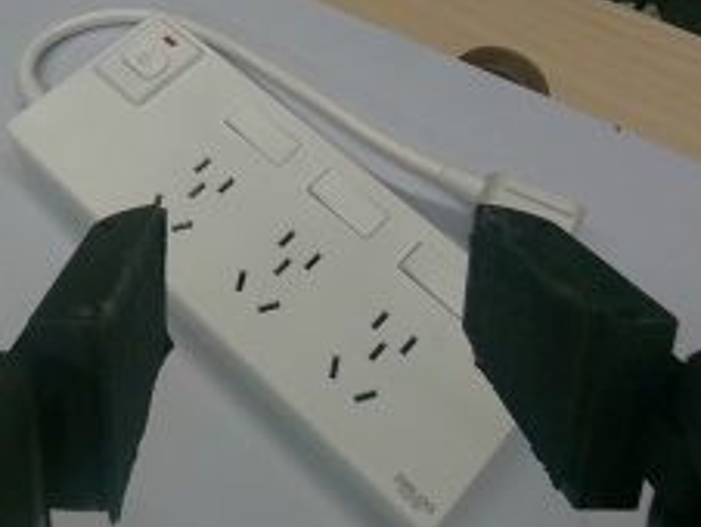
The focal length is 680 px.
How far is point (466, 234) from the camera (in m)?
0.274
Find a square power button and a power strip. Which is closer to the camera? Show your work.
Square power button: pixel (150, 57), depth: about 27.8 cm
Power strip: pixel (314, 274), depth: about 23.9 cm
Comparison: 23.9 < 27.8
Closer: power strip
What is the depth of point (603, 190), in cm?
28.2
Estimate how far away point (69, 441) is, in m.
0.072
